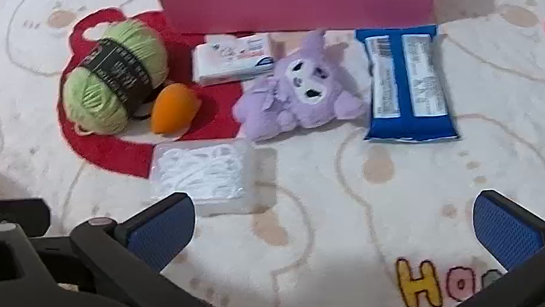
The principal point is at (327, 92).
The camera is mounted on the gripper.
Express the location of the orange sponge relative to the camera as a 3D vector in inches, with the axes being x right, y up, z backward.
(-5.8, -0.6, -15.4)
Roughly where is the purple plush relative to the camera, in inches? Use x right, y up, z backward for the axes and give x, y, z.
(-1.1, 0.2, -15.3)
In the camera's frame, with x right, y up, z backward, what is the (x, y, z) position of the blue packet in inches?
(2.9, 0.5, -15.9)
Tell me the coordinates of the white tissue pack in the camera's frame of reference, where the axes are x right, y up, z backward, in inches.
(-3.9, 1.6, -17.1)
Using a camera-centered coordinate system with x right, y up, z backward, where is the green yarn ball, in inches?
(-7.9, 0.8, -14.5)
